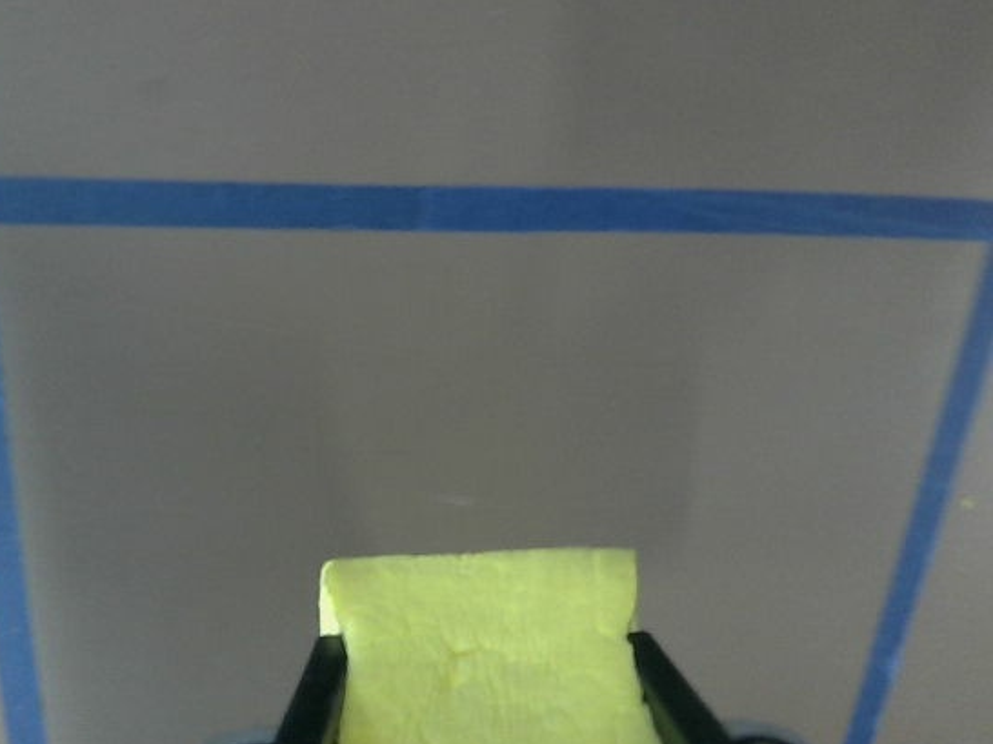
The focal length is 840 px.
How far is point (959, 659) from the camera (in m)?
0.25
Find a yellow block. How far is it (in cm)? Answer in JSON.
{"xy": [493, 693], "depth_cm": 12.8}
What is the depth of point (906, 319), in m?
0.21
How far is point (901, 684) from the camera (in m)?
0.25
